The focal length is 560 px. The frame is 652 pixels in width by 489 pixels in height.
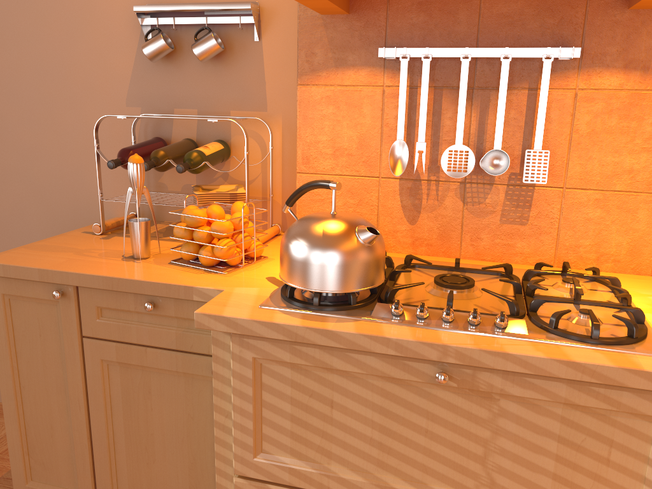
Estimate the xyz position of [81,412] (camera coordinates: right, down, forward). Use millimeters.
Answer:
(-678, 466, 1564)

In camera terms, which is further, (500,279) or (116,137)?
(116,137)

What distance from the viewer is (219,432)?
1290mm

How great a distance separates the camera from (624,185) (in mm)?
1473

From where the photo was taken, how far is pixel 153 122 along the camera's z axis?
1.96m

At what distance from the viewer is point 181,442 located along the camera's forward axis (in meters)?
1.51

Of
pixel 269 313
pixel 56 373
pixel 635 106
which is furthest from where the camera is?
pixel 56 373

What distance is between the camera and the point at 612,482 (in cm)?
106

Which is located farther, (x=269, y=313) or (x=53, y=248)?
(x=53, y=248)

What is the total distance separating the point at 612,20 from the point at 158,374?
145 cm

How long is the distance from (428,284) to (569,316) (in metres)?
0.32

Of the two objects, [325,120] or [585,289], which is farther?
[325,120]

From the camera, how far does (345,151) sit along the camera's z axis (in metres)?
1.65

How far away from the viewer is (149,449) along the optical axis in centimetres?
154

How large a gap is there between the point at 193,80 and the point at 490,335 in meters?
1.31

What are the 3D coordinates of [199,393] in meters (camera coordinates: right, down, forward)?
(-0.32, 0.38, 1.45)

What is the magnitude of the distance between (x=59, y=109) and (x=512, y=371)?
1.81 metres

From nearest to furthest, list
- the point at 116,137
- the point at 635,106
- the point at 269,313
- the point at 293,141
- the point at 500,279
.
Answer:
the point at 269,313, the point at 500,279, the point at 635,106, the point at 293,141, the point at 116,137

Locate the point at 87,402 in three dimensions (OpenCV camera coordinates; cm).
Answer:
(-66, 44, 156)

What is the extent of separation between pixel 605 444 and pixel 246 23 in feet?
4.97

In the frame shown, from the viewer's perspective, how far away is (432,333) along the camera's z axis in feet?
3.61

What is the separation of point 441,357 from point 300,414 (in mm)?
344

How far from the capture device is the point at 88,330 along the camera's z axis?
58.6 inches
